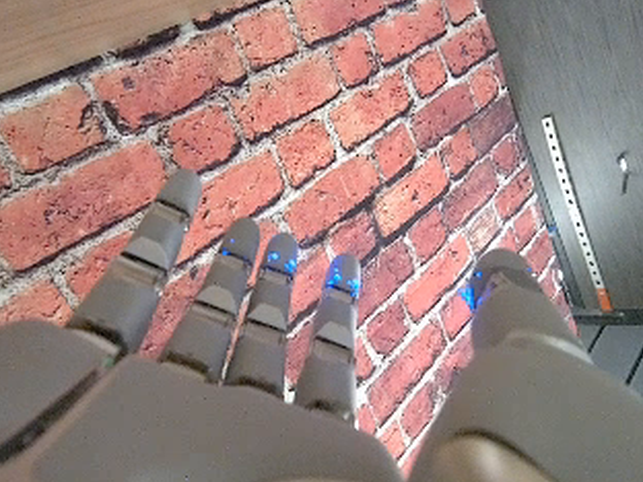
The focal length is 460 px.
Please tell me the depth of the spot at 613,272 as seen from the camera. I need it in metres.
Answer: 2.02 m.
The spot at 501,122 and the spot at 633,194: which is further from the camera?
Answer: The spot at 633,194.
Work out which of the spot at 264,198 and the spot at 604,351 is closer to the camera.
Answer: The spot at 264,198.
